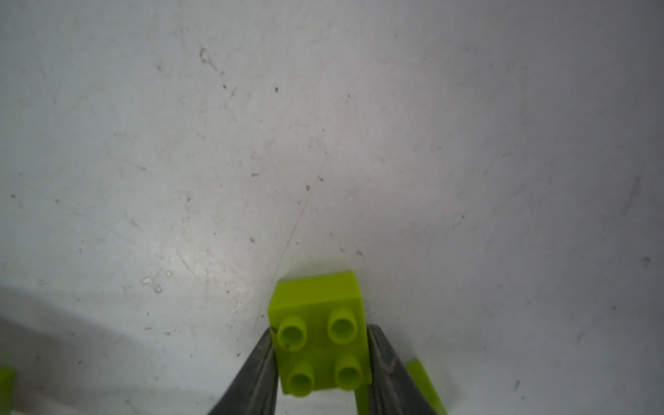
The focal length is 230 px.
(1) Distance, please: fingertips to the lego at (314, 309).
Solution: roughly 3 centimetres
